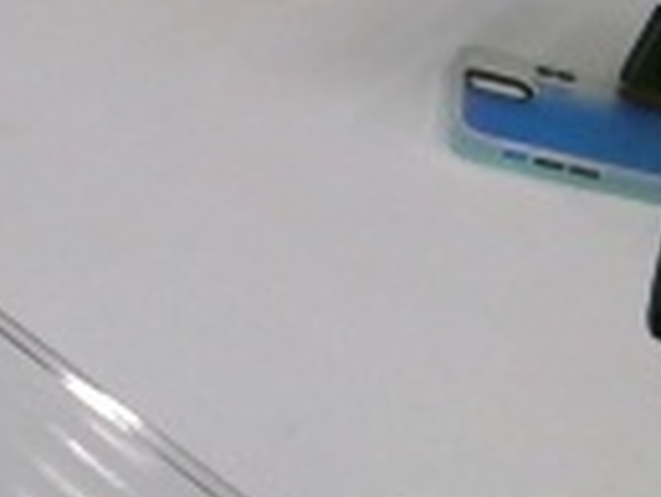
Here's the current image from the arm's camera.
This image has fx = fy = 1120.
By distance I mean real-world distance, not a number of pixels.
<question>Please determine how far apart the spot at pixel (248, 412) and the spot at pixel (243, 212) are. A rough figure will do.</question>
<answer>92 mm</answer>
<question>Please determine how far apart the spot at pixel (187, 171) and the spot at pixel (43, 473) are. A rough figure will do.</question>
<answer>149 mm</answer>
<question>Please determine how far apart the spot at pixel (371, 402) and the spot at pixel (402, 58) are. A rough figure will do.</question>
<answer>213 mm</answer>
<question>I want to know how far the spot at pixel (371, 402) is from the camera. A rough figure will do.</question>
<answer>343 mm</answer>
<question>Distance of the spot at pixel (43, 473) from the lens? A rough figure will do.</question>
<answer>291 mm</answer>
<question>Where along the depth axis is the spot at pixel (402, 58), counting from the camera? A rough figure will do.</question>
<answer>512 mm</answer>
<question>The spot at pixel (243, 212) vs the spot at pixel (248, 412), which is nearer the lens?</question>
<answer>the spot at pixel (248, 412)</answer>
